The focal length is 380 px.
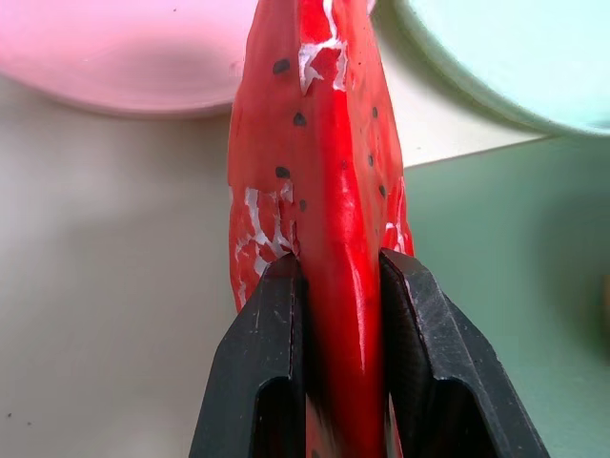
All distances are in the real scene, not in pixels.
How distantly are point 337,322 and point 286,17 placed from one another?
0.195 feet

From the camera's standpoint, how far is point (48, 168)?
0.15 m

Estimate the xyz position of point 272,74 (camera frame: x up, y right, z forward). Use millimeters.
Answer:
(33, -7, 79)

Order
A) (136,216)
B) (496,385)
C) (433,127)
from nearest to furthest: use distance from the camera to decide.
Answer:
(496,385), (136,216), (433,127)

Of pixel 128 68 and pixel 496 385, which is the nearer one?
pixel 496 385

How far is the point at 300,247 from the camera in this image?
0.254 ft

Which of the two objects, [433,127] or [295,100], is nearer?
[295,100]

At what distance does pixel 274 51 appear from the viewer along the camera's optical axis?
77mm

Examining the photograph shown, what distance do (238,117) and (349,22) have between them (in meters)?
0.04

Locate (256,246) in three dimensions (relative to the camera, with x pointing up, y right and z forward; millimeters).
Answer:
(-4, -13, 104)

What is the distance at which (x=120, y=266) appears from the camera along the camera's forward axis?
0.15m

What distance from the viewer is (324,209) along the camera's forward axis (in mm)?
69

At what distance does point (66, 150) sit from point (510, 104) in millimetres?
214

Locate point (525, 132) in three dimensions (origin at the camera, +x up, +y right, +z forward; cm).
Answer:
(5.2, 11.7, 19.8)

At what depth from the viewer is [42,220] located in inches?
5.87

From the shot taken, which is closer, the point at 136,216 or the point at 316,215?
the point at 316,215

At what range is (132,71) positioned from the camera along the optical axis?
0.16m

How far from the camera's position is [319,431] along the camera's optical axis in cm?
7.6

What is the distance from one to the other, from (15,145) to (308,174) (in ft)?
0.48

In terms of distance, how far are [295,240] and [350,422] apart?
0.122 feet

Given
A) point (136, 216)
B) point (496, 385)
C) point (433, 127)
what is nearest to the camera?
point (496, 385)

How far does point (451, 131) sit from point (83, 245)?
0.18m

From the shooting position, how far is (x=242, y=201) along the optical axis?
0.10 metres
